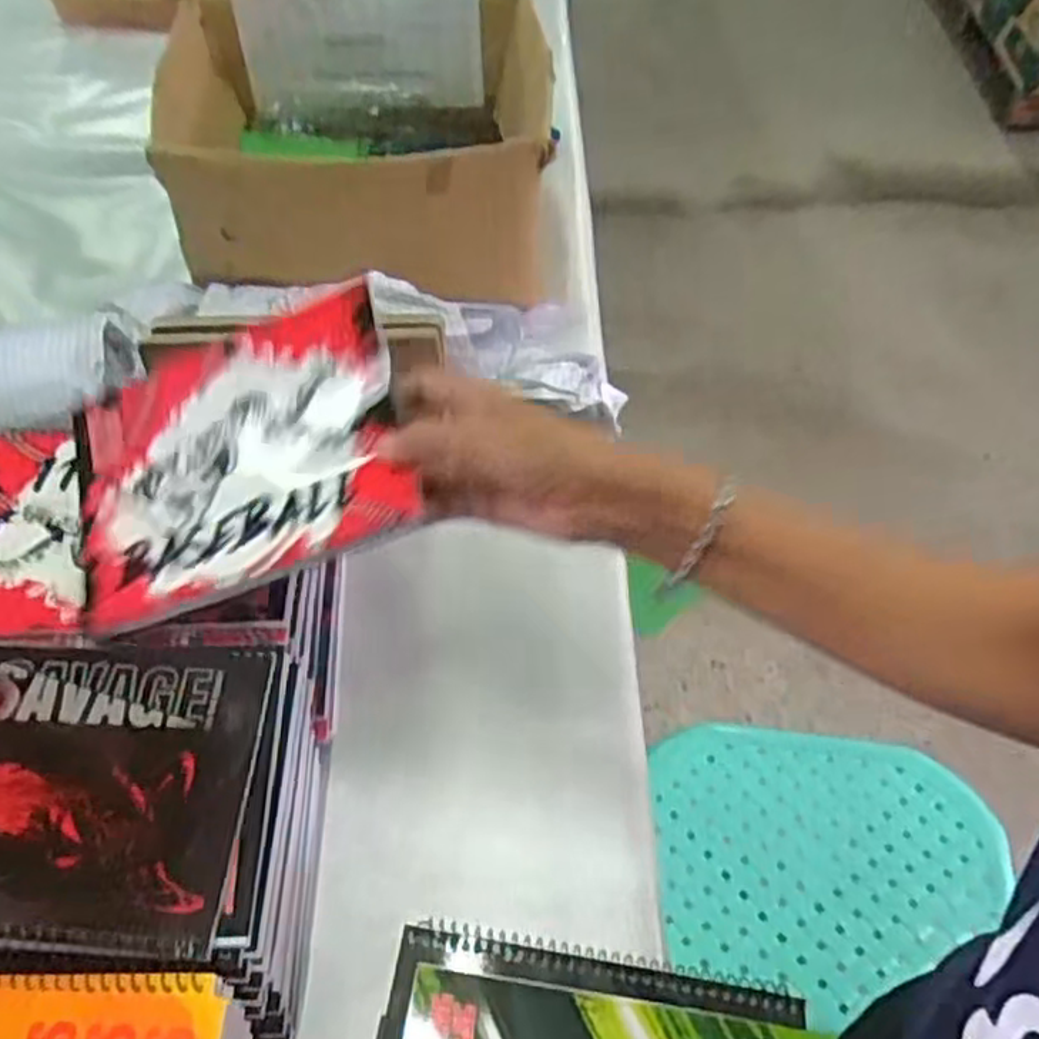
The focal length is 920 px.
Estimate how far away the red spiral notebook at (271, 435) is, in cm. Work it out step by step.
Endpoints: (81, 530), (391, 403)
Actual span ≈ 17.6 cm
Apparent span = √((391 − 81)² + (530 − 403)²) = 335 px
Distance from the camera = focal length × actual span ÷ apparent span = 920 × 17.6 ÷ 335 = 48.3 cm
